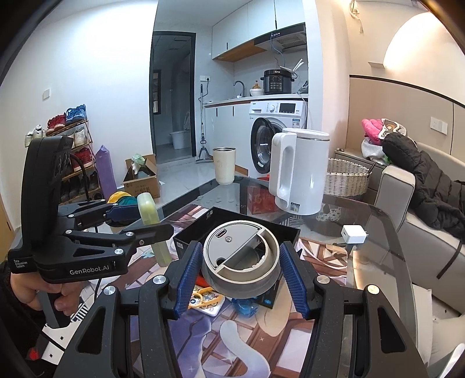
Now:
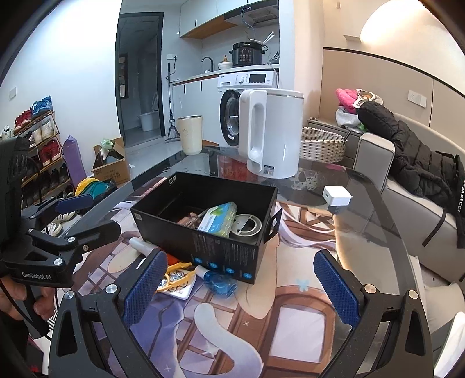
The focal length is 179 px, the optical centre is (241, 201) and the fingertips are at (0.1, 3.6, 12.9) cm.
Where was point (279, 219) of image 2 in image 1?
[299, 255]
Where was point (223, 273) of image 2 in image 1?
[248, 298]
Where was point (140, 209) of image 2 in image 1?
[182, 239]
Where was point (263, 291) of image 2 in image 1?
[279, 315]
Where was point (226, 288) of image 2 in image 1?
[249, 310]
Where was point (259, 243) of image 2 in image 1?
[280, 276]
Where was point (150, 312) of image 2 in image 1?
[182, 324]
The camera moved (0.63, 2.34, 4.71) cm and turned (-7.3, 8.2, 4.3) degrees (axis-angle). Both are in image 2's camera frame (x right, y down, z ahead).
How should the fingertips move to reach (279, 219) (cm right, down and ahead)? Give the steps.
Match in image 1: (299, 255)
Lens distortion: too large to triangulate
Depth by eye ≈ 21.6 cm
Right of the camera = (x - centre x) × depth / focal length = (279 - 241) × 21.6 / 179 = 4.6 cm
Down from the camera = (y - centre y) × depth / focal length = (219 - 201) × 21.6 / 179 = 2.2 cm
Offset = (right, down, depth) - fingertips = (4.6, 2.2, 21.6) - (0.1, 3.6, 12.9) = (4.5, -1.4, 8.7) cm
Between the fingers? no
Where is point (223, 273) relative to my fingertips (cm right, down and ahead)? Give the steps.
Match in image 1: (248, 298)
Lens distortion: too large to triangulate
Depth by eye ≈ 20.3 cm
Right of the camera ≈ -2.1 cm
Down from the camera ≈ 8.6 cm
Offset = (right, down, depth) - fingertips = (-2.1, 8.6, 20.3) - (0.1, 3.6, 12.9) = (-2.2, 5.0, 7.4) cm
Between the fingers? no
